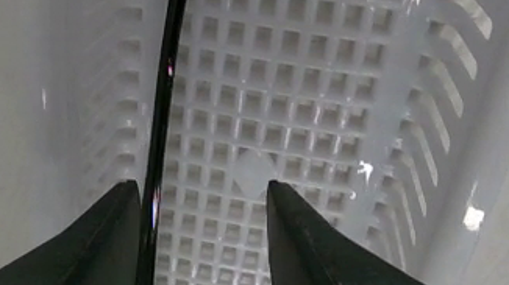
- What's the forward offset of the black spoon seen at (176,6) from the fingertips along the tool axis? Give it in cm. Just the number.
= 4.6
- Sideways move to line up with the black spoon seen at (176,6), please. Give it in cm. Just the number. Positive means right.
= -0.7
